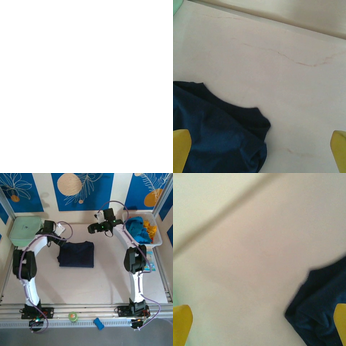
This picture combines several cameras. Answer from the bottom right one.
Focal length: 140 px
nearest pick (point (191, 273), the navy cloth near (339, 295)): The navy cloth near (339, 295).
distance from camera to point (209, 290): 10.7 in.
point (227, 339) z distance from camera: 9.2 in.
